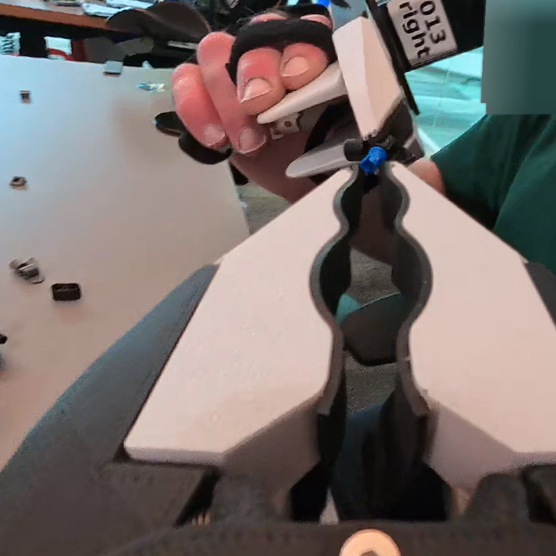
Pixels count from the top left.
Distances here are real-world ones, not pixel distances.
Operator: Between the spot at column 41, row 442 and the spot at column 126, row 29, what's the distance? Tell me briefly.
Robot: About 65.2 centimeters apart.
Operator: Please identify which of the spot at column 378, row 448 and the spot at column 272, row 327 is nearest the camera. Tell me briefly.
Robot: The spot at column 272, row 327, I think.
Operator: How do the spot at column 240, row 554 and the spot at column 126, row 29 compare, which is closer to the camera? Tell me briefly.
Robot: Looks like the spot at column 240, row 554.
Operator: Say the depth of the spot at column 7, row 217. Tell me briefly.
Robot: 39.7 centimeters from the camera.
